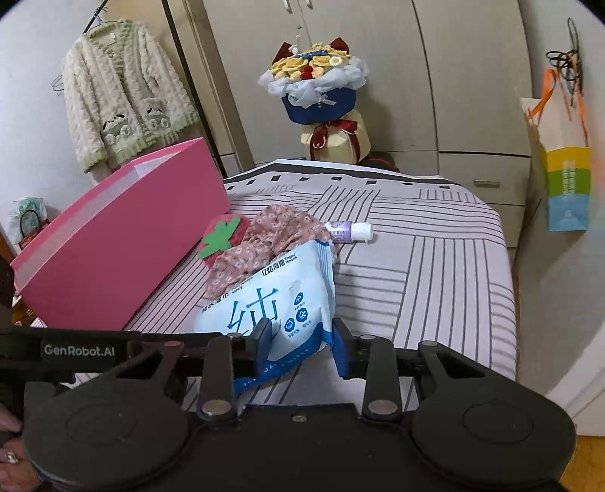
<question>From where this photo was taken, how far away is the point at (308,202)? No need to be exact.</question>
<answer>351 millimetres.</answer>
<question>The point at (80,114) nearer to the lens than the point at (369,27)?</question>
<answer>No.</answer>
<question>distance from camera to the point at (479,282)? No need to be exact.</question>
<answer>195 millimetres.</answer>
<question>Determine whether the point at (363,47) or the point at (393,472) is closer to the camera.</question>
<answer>The point at (393,472).</answer>
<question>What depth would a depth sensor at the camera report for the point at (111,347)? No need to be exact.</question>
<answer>99 millimetres.</answer>
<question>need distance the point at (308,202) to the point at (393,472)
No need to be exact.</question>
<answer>332 millimetres.</answer>
